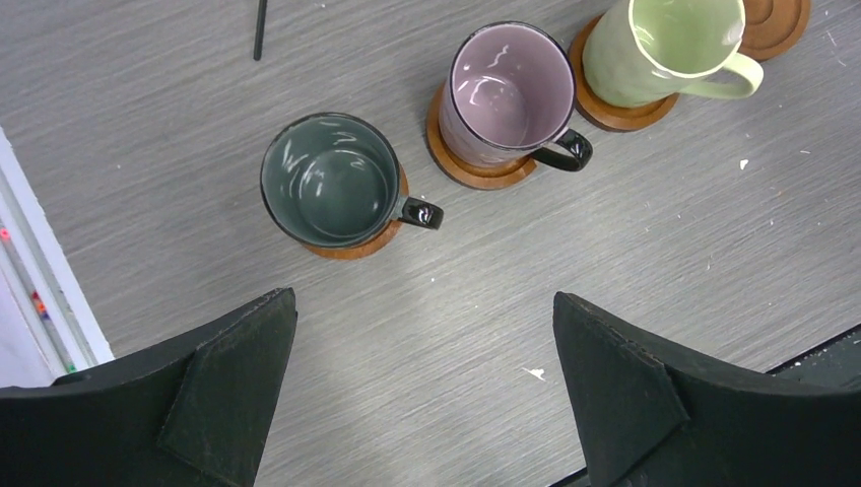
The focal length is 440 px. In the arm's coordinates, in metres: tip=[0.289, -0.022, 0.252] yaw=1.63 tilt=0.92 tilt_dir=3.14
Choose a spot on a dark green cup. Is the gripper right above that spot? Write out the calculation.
Dark green cup: at (330, 171)
Going straight down, the gripper lands at: (406, 279)
Gap right in the picture: about -0.063 m
Gap up in the picture: about 0.090 m
Picture right, in the arm's axes = (cos(yaw), sin(yaw)) = (cos(1.63), sin(1.63)) = (-0.059, 0.998)
Picture up, in the arm's axes = (-sin(yaw), cos(yaw)) = (-0.998, -0.059)
Move = gap right * picture right + gap up * picture up = -0.063 * (-0.059, 0.998) + 0.090 * (-0.998, -0.059) = (-0.086, -0.068) m
Target = tip + move = (0.289, -0.022) + (-0.086, -0.068) = (0.203, -0.090) m
Distance to move = sqrt((-0.086)^2 + (-0.068)^2) = 0.110 m
Lined up (within 0.02 m)? 0.110 >= 0.02, so no
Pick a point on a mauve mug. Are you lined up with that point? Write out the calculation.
Mauve mug: at (507, 107)
Going straight down, the gripper lands at: (406, 279)
Gap right in the picture: about 0.088 m
Gap up in the picture: about 0.150 m
Picture right, in the arm's axes = (cos(yaw), sin(yaw)) = (cos(1.63), sin(1.63)) = (-0.059, 0.998)
Picture up, in the arm's axes = (-sin(yaw), cos(yaw)) = (-0.998, -0.059)
Move = gap right * picture right + gap up * picture up = 0.088 * (-0.059, 0.998) + 0.150 * (-0.998, -0.059) = (-0.155, 0.079) m
Target = tip + move = (0.289, -0.022) + (-0.155, 0.079) = (0.134, 0.057) m
Distance to move = sqrt((-0.155)^2 + 0.079^2) = 0.174 m
Lined up (within 0.02 m)? 0.174 >= 0.02, so no
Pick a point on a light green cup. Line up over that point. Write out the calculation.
Light green cup: at (662, 43)
Going straight down, the gripper lands at: (406, 279)
Gap right in the picture: about 0.212 m
Gap up in the picture: about 0.197 m
Picture right, in the arm's axes = (cos(yaw), sin(yaw)) = (cos(1.63), sin(1.63)) = (-0.059, 0.998)
Picture up, in the arm's axes = (-sin(yaw), cos(yaw)) = (-0.998, -0.059)
Move = gap right * picture right + gap up * picture up = 0.212 * (-0.059, 0.998) + 0.197 * (-0.998, -0.059) = (-0.209, 0.200) m
Target = tip + move = (0.289, -0.022) + (-0.209, 0.200) = (0.080, 0.178) m
Distance to move = sqrt((-0.209)^2 + 0.200^2) = 0.289 m
Lined up before the move (within 0.02 m)? 0.289 >= 0.02, so no
